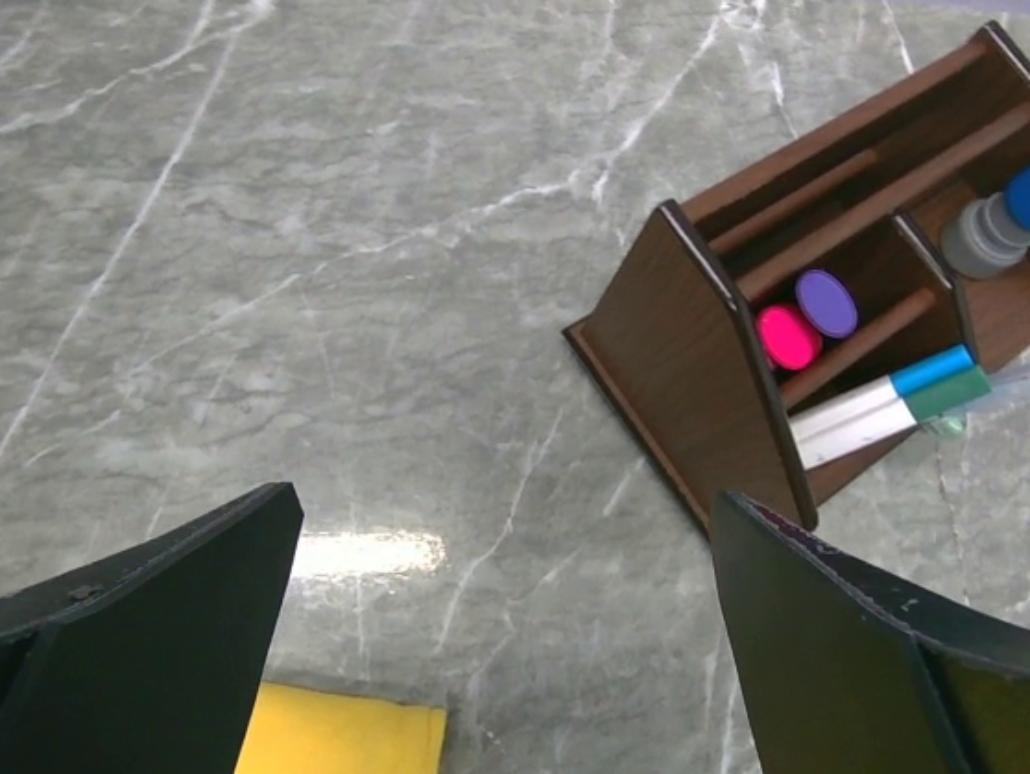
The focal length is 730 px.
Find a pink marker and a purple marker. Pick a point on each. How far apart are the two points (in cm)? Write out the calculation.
Pink marker: pixel (789, 340), depth ≈ 27.2 cm
Purple marker: pixel (826, 303), depth ≈ 25.2 cm
Offset in the image plane ≈ 1.3 cm
Depth offset = 27.2 − 25.2 = 2.0 cm
Total distance = √(offset in the image plane² + depth offset²) = √(1.3² + 2.0²) = 2.4 cm
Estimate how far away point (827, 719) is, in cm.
9.1
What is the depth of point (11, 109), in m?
0.366
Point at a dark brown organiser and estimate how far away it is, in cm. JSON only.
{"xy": [704, 279], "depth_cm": 24.8}
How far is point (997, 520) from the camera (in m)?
0.395
